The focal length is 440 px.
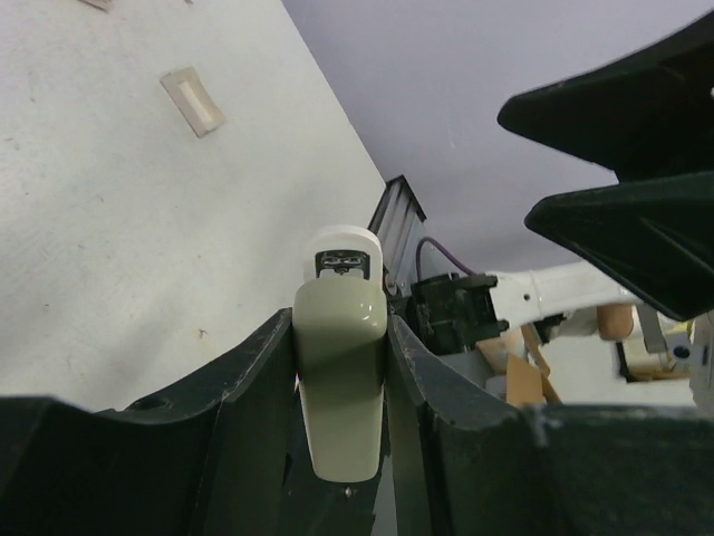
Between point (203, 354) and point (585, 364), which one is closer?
point (203, 354)

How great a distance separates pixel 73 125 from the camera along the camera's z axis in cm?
28.4

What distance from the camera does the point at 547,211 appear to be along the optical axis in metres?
0.151

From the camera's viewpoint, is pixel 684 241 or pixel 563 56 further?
pixel 563 56

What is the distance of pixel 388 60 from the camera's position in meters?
0.609

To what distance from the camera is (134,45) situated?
342 millimetres

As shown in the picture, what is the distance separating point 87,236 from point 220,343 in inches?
4.75

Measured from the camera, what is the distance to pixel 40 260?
0.815 ft

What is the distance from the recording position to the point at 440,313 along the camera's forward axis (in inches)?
17.42

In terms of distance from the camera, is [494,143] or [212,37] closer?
[212,37]

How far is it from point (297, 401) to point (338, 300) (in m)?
0.298

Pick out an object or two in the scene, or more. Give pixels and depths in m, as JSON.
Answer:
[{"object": "stapler", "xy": [340, 369], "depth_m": 0.134}]

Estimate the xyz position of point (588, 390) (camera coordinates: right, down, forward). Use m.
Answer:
(1.260, 0.632, 2.344)

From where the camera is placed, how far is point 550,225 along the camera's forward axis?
0.508ft

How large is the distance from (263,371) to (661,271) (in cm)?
15.8

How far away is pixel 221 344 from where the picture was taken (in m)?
0.341

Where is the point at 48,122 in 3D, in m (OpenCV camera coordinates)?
(-0.192, -0.094, 0.272)

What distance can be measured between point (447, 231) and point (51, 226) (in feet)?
2.032
